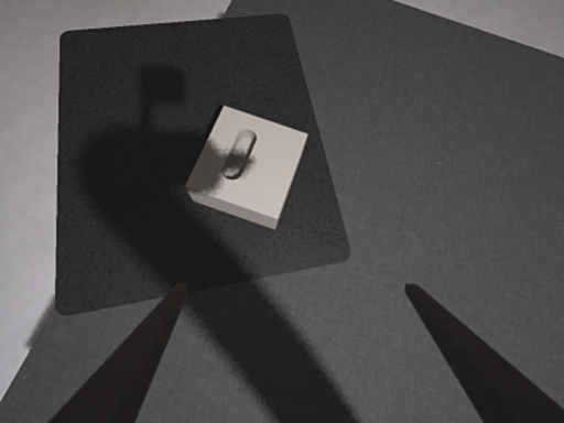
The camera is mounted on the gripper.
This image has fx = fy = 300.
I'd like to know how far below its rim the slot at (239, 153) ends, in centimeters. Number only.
2
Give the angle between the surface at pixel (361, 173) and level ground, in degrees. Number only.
0
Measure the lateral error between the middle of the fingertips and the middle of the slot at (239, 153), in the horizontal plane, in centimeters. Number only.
18
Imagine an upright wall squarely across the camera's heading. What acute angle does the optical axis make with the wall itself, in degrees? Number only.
18
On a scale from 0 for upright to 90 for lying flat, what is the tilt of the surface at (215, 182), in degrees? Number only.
90
